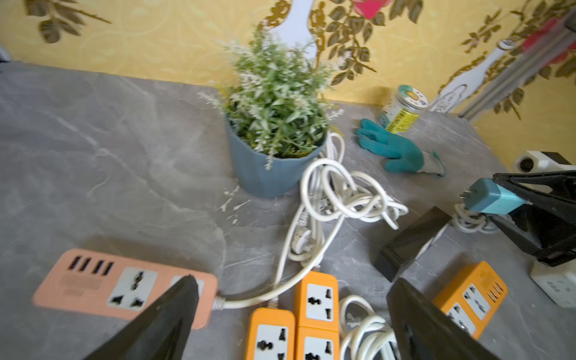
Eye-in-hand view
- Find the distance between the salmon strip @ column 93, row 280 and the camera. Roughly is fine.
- Approximately 20 cm
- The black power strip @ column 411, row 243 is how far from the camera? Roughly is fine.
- Approximately 29 cm
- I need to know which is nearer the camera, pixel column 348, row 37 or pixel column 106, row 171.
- Pixel column 106, row 171
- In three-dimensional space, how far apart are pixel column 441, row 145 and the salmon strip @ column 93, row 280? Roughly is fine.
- Approximately 72 cm
